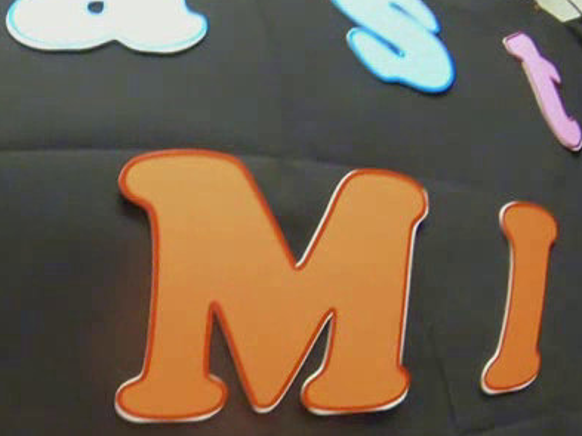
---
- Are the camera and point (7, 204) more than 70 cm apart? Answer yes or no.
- no
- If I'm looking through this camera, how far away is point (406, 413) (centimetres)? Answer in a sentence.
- It's roughly 59.9 cm from the lens.
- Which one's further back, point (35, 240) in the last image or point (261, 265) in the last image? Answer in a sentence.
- Point (261, 265) in the last image is further.
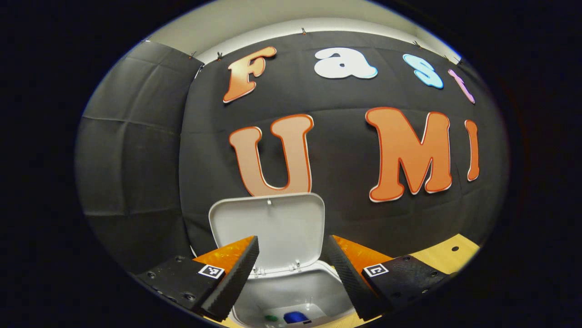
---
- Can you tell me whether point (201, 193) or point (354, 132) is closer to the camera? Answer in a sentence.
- Point (354, 132) is nearer.
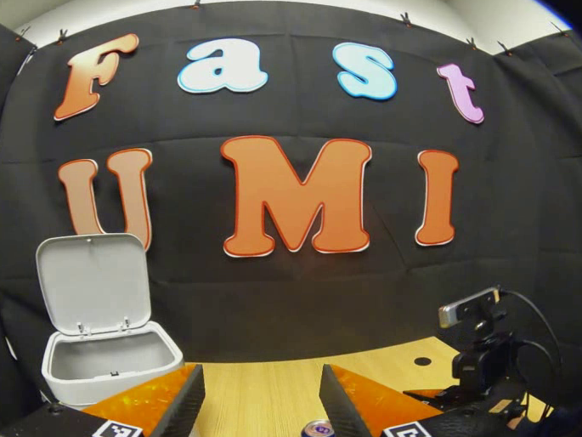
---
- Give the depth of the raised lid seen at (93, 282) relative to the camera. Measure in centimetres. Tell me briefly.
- Estimated at 39.3 cm.
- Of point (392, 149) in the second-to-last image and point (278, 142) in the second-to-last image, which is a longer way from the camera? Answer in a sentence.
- That would be point (278, 142) in the second-to-last image.
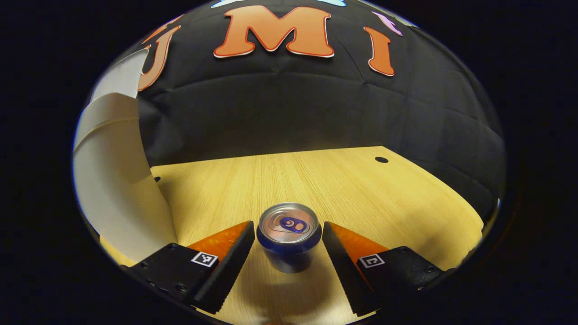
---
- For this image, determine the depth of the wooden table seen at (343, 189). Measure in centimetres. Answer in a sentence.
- I'd estimate 33.8 cm.
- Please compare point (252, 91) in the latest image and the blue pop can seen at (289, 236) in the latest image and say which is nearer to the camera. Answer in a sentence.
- The nearer one is the blue pop can seen at (289, 236) in the latest image.
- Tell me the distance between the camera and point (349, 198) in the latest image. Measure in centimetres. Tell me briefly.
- Depth: 30.4 cm.
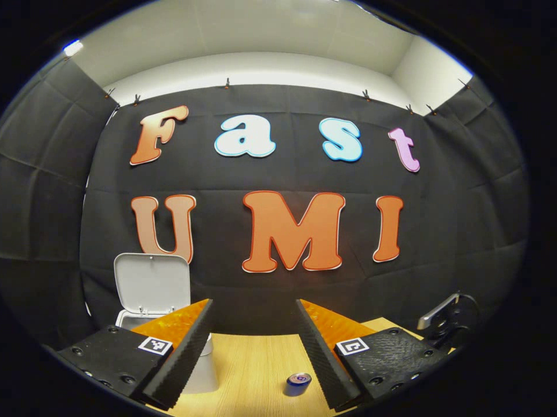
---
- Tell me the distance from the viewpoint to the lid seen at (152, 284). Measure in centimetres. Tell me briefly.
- Approximately 37.9 cm.
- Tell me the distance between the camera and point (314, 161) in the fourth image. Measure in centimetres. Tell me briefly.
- Around 48.4 cm.
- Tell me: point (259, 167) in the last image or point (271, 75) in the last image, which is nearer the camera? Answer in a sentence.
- It looks like point (259, 167) in the last image is nearer.
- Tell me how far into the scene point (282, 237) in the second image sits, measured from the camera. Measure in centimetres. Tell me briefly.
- 24.6 cm or so.
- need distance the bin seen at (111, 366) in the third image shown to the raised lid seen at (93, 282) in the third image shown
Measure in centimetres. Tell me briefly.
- roughly 22.3 cm
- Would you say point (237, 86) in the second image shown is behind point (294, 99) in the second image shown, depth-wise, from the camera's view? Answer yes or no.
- yes
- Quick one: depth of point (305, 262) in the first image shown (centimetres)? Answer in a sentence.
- I'd say 54.4 cm.
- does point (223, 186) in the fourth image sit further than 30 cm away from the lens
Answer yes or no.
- yes
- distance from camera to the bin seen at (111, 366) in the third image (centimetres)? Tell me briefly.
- Around 40.2 cm.
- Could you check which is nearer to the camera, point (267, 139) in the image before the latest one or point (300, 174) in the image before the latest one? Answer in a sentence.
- Pretty sure it's point (300, 174) in the image before the latest one.
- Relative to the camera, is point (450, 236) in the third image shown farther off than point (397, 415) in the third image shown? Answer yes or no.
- yes
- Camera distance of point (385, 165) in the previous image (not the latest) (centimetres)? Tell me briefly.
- About 43.7 cm.
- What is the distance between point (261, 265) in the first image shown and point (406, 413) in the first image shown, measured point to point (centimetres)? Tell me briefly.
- Just about 31.2 cm.
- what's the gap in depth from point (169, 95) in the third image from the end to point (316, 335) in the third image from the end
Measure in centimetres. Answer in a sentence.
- It's 10.8 cm deeper.
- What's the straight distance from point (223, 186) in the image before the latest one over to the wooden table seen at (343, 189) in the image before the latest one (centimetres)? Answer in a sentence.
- It comes to 31.9 cm.
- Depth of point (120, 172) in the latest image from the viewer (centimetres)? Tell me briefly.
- Around 65.2 cm.
